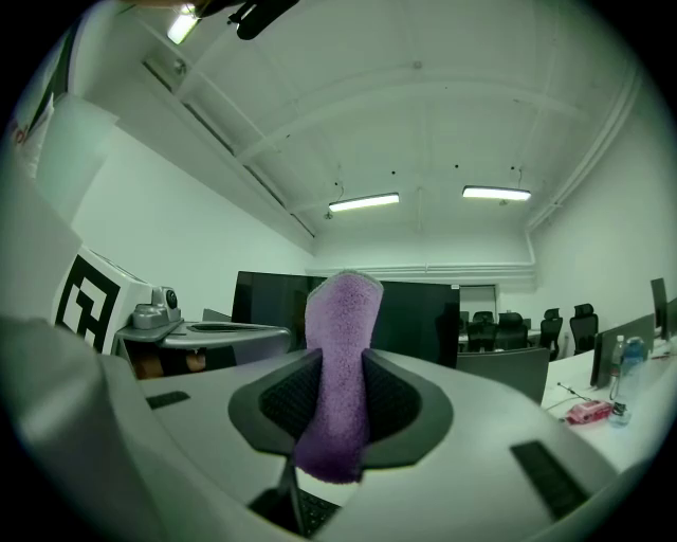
(1) What depth would a depth sensor at the camera report for the surface at x=208, y=366 in centimeters?
Solution: 8
(2) Give the depth of the cloth seen at x=339, y=349 relative to the camera. Report lengths in centimeters.
Solution: 10
(3) Depth check: is the surface at x=437, y=232 in front of the surface at x=231, y=215 from the camera's point of view? Write 1 for yes and 0 for no.
Solution: 0
